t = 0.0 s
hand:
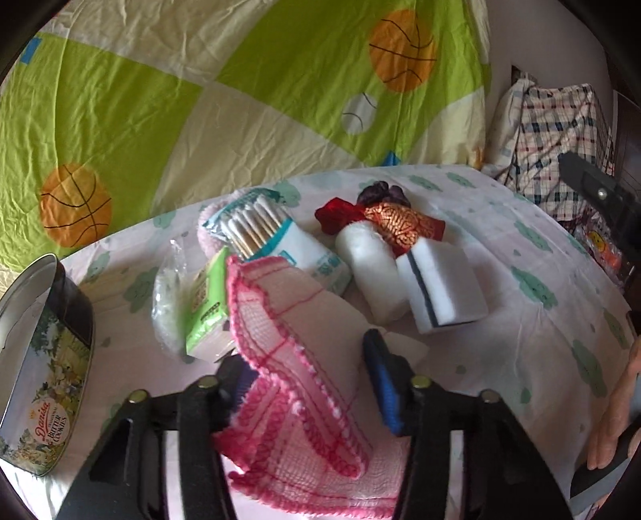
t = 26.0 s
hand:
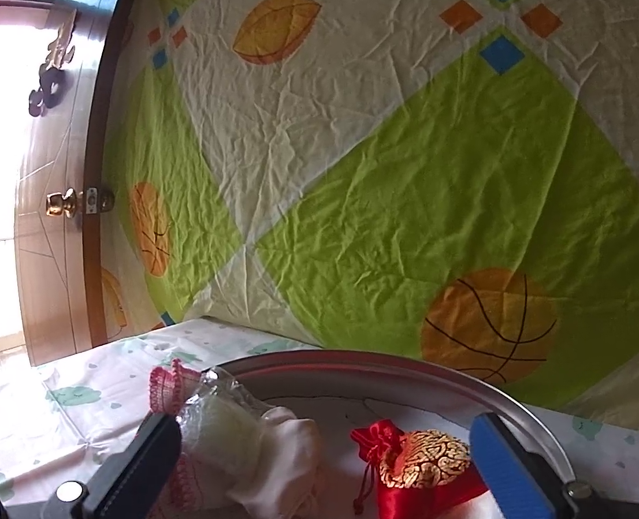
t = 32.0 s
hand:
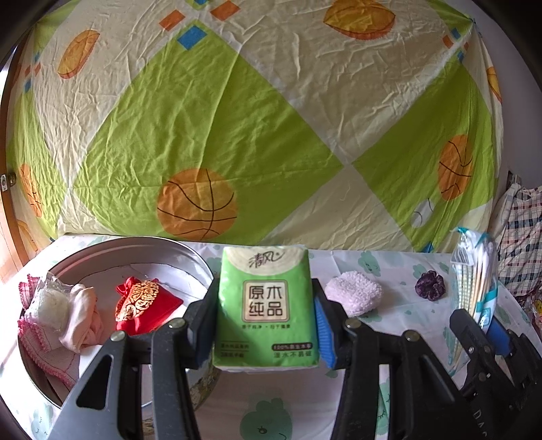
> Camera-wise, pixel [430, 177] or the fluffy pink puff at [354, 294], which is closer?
The fluffy pink puff at [354, 294].
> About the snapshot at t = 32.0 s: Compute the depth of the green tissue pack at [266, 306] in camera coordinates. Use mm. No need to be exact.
94 millimetres.
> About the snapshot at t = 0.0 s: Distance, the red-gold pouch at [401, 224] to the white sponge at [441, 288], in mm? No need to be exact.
89 millimetres.
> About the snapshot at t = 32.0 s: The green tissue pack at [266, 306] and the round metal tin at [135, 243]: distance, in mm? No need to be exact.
277 millimetres.
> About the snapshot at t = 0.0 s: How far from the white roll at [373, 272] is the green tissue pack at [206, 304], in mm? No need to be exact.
110 millimetres.
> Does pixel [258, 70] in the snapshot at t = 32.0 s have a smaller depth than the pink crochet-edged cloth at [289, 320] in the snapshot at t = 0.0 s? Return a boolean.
False
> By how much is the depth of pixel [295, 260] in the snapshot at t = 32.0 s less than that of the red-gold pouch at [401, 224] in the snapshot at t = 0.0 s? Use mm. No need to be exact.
87 millimetres.
